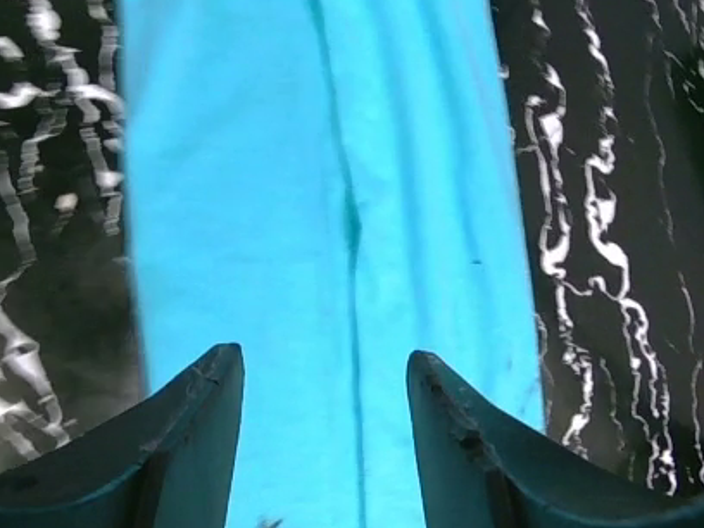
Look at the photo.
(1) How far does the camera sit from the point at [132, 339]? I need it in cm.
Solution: 29.9 centimeters
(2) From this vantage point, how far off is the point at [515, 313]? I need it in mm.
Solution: 377 millimeters
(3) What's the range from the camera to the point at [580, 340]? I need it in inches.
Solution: 16.0 inches
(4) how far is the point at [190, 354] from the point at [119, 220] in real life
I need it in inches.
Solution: 2.7 inches
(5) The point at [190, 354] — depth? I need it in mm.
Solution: 307 millimeters
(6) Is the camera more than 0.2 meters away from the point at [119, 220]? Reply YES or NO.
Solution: YES
